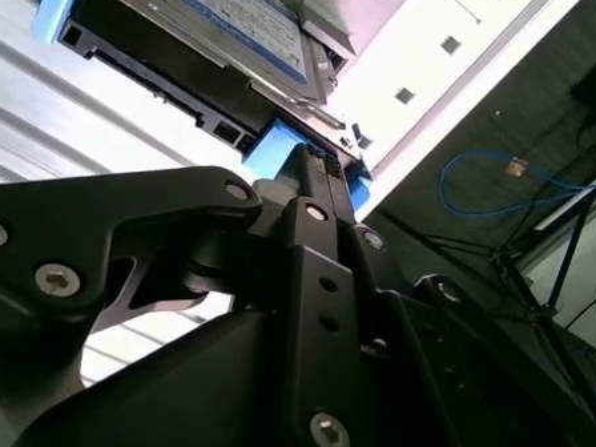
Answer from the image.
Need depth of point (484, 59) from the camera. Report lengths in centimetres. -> Approx. 32.1 centimetres
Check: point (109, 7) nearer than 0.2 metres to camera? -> Yep
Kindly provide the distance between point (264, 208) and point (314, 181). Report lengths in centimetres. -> Approx. 2.3 centimetres
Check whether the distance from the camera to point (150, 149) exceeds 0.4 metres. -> Nope
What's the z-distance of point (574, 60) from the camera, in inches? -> Approx. 45.6 inches
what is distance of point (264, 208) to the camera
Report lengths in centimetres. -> Approx. 12.3 centimetres
